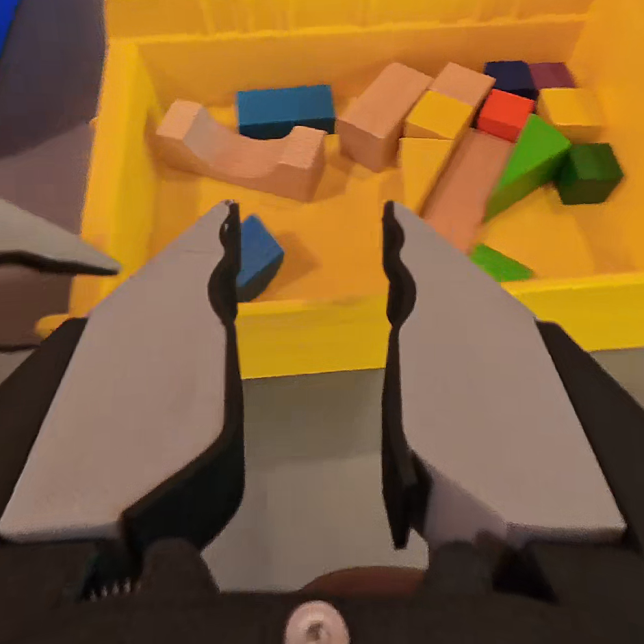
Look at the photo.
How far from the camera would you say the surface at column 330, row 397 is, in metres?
0.269 metres.
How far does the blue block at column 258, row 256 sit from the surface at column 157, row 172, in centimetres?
10.0 centimetres.
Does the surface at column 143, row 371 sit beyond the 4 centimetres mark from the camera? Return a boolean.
True
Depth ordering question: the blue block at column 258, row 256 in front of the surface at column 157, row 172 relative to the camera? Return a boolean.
True
